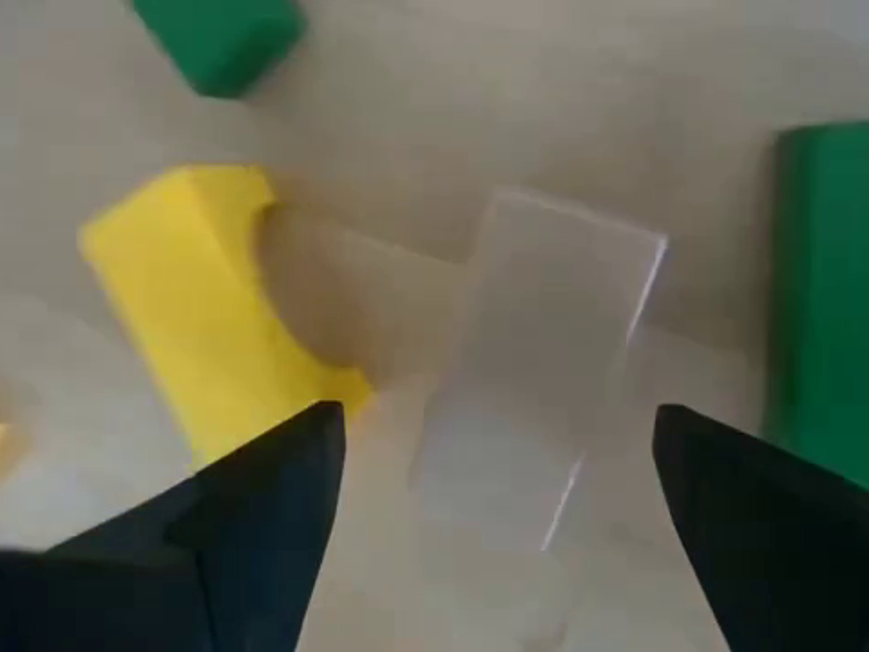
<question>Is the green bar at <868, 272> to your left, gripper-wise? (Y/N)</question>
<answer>N</answer>
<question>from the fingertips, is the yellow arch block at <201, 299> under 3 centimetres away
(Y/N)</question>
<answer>N</answer>
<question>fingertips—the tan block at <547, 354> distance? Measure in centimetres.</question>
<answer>1.5 centimetres</answer>
